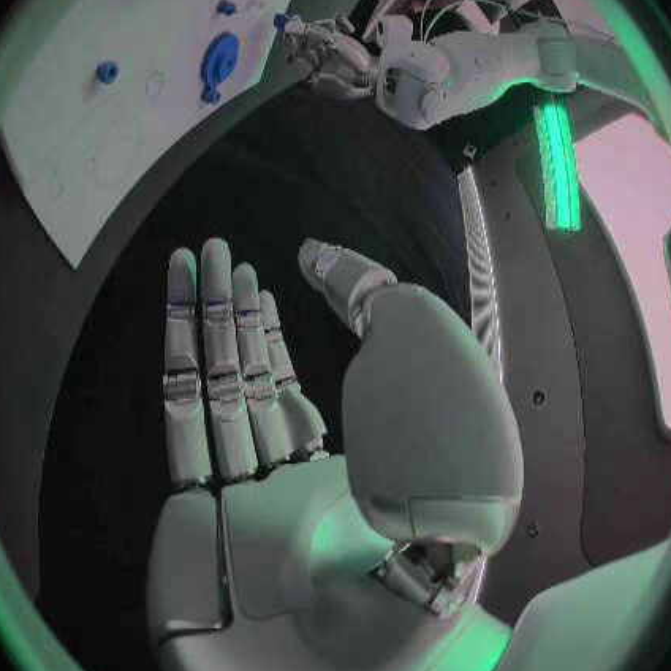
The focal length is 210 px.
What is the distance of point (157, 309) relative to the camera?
8.48 inches

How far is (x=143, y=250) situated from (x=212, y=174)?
15.7 centimetres

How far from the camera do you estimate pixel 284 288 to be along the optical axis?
35.2cm

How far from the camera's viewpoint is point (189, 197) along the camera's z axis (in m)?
0.255

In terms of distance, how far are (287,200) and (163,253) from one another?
0.241m

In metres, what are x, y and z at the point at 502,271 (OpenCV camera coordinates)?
(1.717, -0.522, 1.755)

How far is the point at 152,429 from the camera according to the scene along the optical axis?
0.191m

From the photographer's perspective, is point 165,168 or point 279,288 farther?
point 279,288

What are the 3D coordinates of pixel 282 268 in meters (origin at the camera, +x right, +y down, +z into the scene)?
(-0.092, -0.093, 0.353)

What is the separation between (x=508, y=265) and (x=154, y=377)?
2.581m

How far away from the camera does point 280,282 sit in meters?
0.349

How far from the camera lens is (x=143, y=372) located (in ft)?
0.639

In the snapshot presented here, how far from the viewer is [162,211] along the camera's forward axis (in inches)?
8.91

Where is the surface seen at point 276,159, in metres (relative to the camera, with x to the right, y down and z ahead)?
(-0.122, -0.294, 0.373)

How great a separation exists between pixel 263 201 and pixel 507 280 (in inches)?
90.43

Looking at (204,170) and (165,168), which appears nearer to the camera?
(165,168)

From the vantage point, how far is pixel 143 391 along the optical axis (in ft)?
0.629

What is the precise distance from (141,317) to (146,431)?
11.5 cm

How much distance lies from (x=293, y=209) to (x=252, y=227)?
0.319 feet

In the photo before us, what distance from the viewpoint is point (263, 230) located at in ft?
1.106
